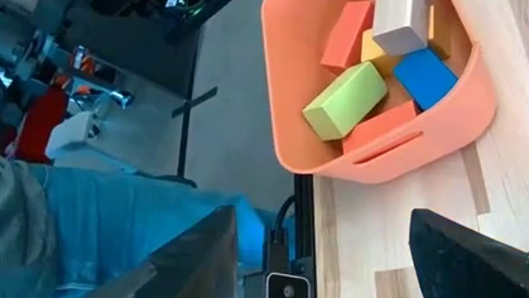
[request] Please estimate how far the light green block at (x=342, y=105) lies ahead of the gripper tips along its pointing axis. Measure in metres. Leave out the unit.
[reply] 0.197
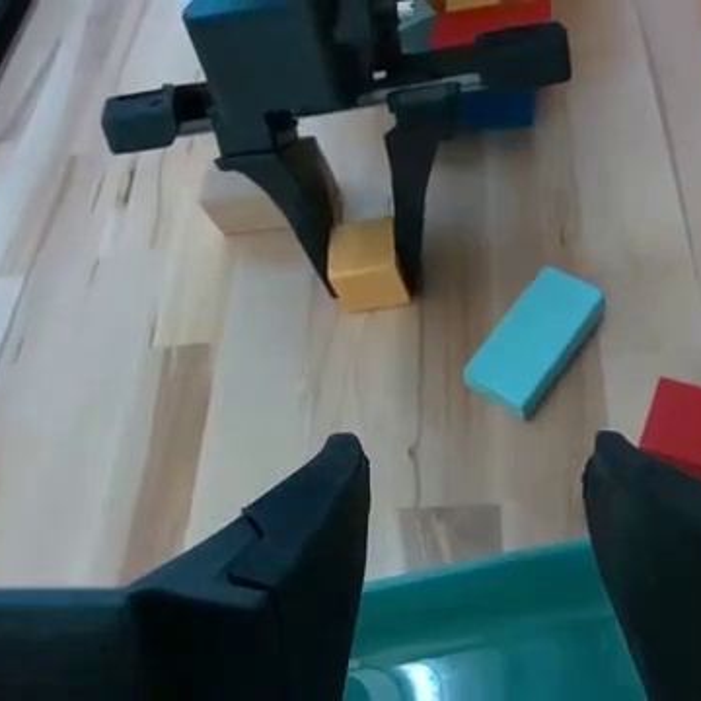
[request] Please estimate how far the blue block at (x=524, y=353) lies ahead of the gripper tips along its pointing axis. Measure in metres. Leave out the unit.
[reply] 0.139
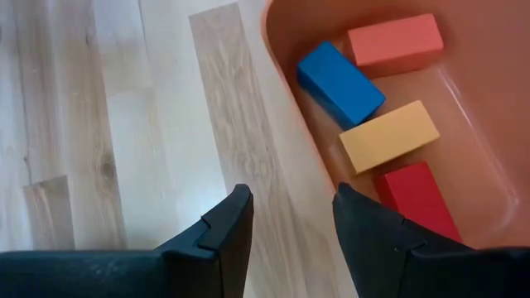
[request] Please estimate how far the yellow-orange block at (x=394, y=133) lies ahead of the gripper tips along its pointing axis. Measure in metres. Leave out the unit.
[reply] 0.073
